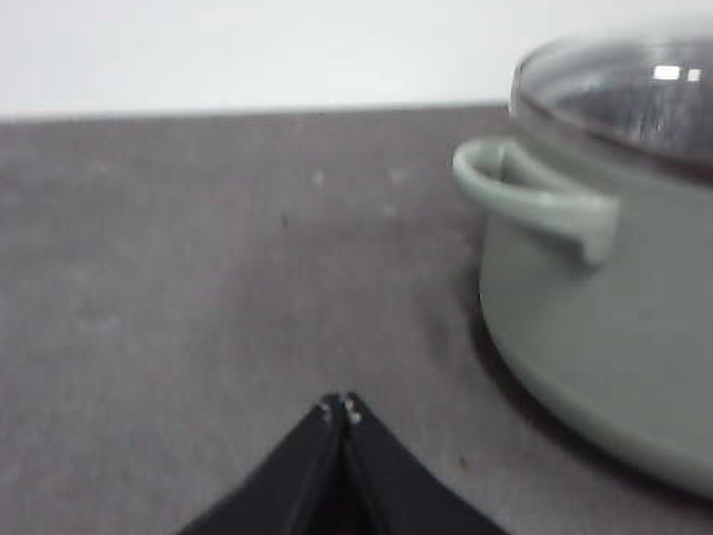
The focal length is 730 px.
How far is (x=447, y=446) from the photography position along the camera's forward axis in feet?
1.046

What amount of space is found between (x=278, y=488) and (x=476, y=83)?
75.1 cm

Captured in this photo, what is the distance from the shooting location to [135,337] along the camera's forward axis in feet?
1.295

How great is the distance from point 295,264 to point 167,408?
14.9cm

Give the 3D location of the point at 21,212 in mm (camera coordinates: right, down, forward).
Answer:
(-249, -41, 543)

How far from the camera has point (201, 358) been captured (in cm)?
37.6

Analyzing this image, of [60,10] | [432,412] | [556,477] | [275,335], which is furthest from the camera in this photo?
[60,10]

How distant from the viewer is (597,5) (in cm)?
76.1

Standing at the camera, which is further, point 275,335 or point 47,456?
point 275,335

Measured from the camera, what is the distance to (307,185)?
585 millimetres

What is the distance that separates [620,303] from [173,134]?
21.19 inches

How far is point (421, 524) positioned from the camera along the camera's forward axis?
0.280 ft

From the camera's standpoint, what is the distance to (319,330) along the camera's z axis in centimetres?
39.9

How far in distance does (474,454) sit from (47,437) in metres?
0.188

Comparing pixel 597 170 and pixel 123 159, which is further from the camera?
pixel 123 159

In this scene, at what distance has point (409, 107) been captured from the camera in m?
0.774

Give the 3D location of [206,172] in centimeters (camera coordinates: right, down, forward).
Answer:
(-12.6, -8.0, 61.1)

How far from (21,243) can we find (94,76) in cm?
30.8

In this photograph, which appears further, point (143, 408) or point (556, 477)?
point (143, 408)

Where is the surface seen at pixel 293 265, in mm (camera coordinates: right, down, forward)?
(-40, -1, 463)

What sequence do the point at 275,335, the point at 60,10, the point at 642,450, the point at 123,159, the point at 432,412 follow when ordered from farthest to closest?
the point at 60,10 > the point at 123,159 > the point at 275,335 > the point at 432,412 > the point at 642,450

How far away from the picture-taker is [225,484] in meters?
0.299

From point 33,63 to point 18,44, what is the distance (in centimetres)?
2.2
